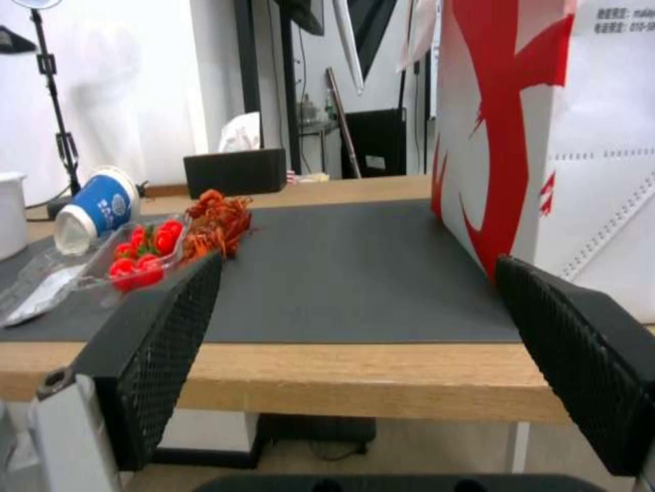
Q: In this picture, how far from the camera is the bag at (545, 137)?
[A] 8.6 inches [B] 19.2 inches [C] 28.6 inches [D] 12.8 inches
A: A
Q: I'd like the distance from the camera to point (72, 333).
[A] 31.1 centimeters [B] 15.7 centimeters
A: A
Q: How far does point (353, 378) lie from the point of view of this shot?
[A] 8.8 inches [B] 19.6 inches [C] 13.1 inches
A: A
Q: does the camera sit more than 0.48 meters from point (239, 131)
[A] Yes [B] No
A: A
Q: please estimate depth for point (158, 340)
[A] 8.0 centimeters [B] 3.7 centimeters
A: A
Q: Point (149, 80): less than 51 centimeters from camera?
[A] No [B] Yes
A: A
